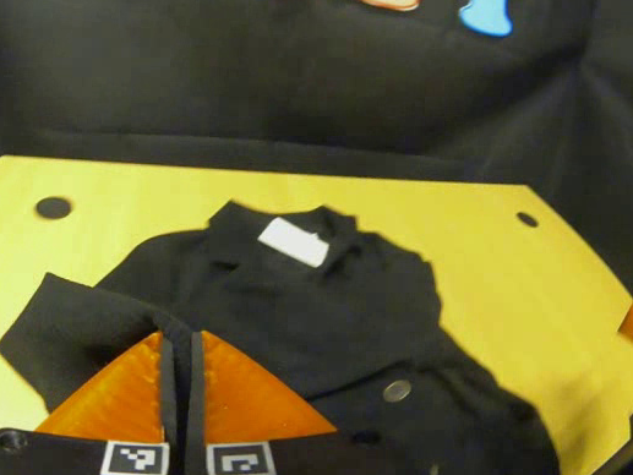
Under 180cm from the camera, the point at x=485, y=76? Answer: yes
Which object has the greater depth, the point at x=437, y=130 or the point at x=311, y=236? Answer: point at x=437, y=130
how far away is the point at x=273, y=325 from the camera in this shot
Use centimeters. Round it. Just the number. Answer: 37
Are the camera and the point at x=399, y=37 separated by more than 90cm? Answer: no
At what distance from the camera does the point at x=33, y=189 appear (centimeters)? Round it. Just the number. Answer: 41
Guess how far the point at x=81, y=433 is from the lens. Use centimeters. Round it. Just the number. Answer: 7
